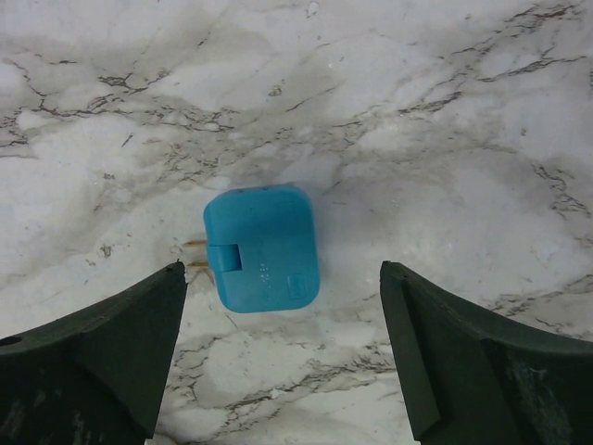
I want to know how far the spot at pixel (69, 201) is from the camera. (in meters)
0.201 m.
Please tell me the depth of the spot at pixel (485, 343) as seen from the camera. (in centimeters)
6.8 cm.
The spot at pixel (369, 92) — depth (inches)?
7.0 in.
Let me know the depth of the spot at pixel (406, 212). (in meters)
0.193 m.
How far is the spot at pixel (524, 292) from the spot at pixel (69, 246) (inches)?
10.2 in.
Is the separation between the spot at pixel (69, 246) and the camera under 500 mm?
Yes.
